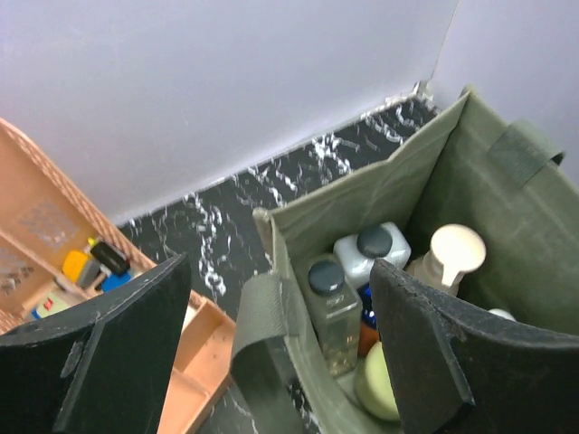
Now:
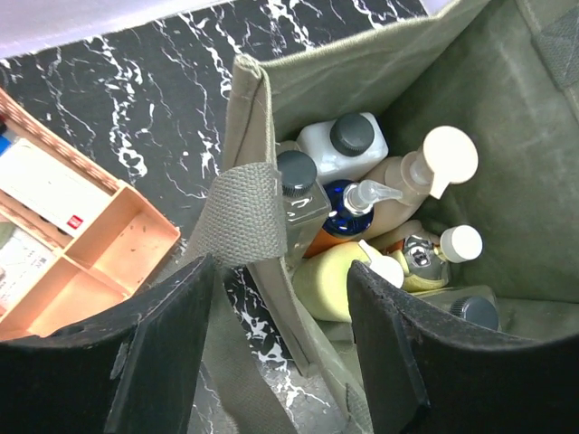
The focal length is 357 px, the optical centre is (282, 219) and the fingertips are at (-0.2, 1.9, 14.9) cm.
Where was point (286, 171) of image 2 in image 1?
[320, 277]
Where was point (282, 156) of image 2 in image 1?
[317, 266]
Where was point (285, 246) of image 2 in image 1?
[294, 328]
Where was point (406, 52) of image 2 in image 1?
[387, 181]
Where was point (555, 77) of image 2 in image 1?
[512, 179]
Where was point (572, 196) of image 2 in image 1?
[566, 272]
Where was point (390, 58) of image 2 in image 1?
[374, 187]
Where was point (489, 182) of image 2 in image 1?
[505, 267]
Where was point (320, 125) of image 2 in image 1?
[348, 237]
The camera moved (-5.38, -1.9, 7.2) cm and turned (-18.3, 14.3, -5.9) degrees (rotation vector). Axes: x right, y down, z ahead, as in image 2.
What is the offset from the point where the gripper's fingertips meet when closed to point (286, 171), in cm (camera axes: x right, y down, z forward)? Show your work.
In image 1: (320, 277)
Lens distortion: small
Without the rotation = (320, 277) rotated by (18.3, -14.3, 5.9) degrees = (230, 161)
Shift in x = 230 - 286 = -56 px
Pixels from centre = 230 - 282 = -52 px
Depth = (focal length * move right - pixels from centre * move ahead) / shift = (357 * (-5.38) - (-52) * 7.2) / (-56) = (-1920.66 - (-374.4)) / (-56) = -1546.26 / (-56) = 27.6 cm
Right of the camera = (x - centre x) * depth / focal length = (286 - 282) * 27.6 / 357 = 0.3 cm
Down from the camera = (y - centre y) * depth / focal length = (171 - 219) * 27.6 / 357 = -3.7 cm
From the fingertips = (right, down, depth) - fingertips = (0.3, -3.7, 27.6) - (-0.2, 1.9, 14.9) = (0.5, -5.6, 12.7) cm
Would the fingertips close on that exact spot? no
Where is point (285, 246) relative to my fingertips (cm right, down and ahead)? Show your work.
In image 1: (294, 328)
Lens distortion: small
Without the rotation = (294, 328) rotated by (18.3, -14.3, 5.9) degrees = (199, 208)
Shift in x = 199 - 285 = -86 px
Pixels from centre = 199 - 282 = -83 px
Depth = (focal length * move right - pixels from centre * move ahead) / shift = (357 * (-5.38) - (-83) * 7.2) / (-86) = (-1920.66 - (-597.6)) / (-86) = -1323.06 / (-86) = 15.4 cm
Right of the camera = (x - centre x) * depth / focal length = (285 - 282) * 15.4 / 357 = 0.1 cm
Down from the camera = (y - centre y) * depth / focal length = (246 - 219) * 15.4 / 357 = 1.2 cm
From the fingertips = (right, down, depth) - fingertips = (0.1, 1.2, 15.4) - (-0.2, 1.9, 14.9) = (0.3, -0.7, 0.5) cm
Would the fingertips close on that exact spot? maybe
